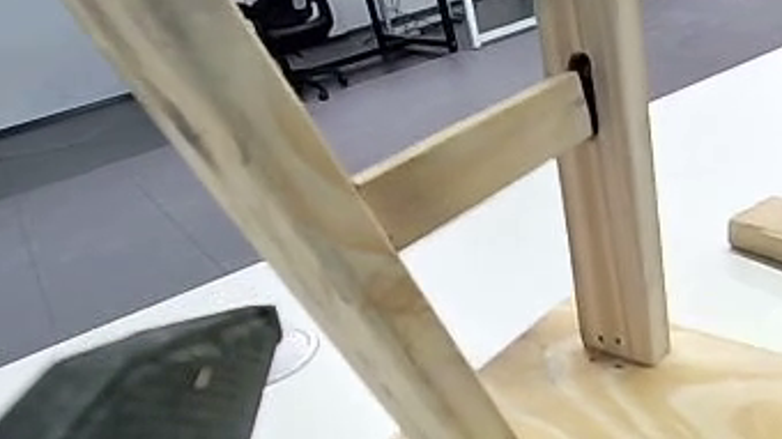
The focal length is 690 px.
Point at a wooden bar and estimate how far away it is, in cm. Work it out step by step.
Location: (263, 141)
Opposite edges: (203, 180), (300, 106)
Span in the image = sqrt((300 - 203)^2 + (180 - 106)^2) = 122 px
True span ≈ 3.0 cm
Distance = focal length * true span / span in the image = 690 * 3.0 / 122 = 17.0 cm
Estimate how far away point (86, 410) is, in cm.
6.1
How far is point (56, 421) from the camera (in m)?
0.06
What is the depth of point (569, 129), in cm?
23.5
